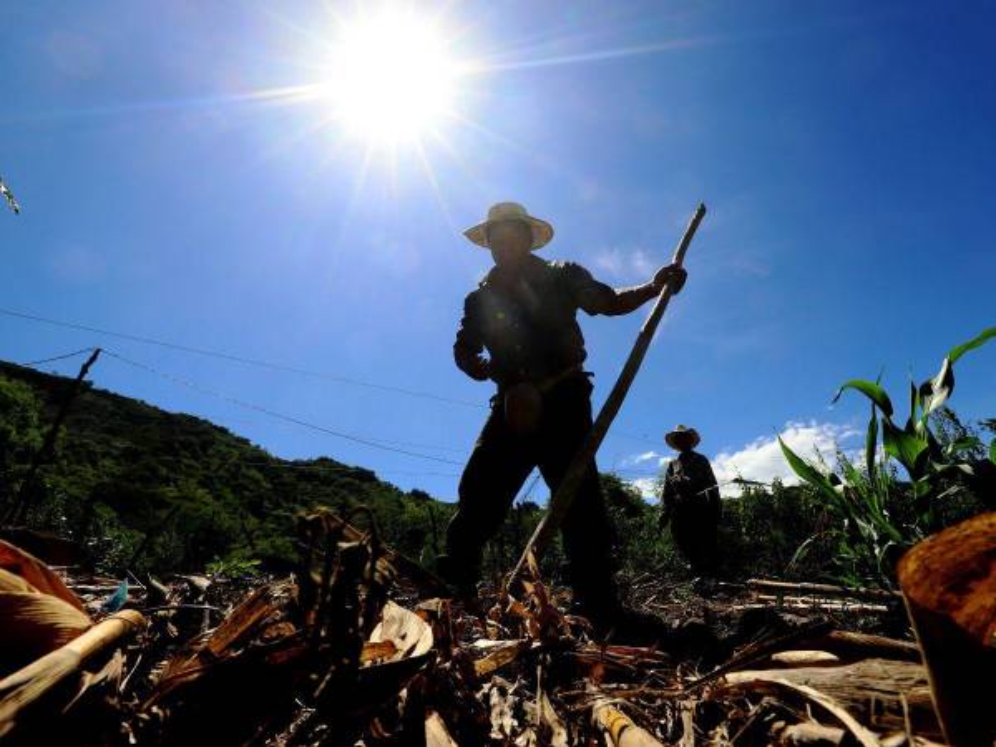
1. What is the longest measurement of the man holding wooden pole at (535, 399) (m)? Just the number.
1.80
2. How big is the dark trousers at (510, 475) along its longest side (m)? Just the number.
0.95
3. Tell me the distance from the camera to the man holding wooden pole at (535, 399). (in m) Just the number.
2.89
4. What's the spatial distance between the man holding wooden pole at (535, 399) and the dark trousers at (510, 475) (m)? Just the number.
0.36
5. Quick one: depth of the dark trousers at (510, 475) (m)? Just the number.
2.97
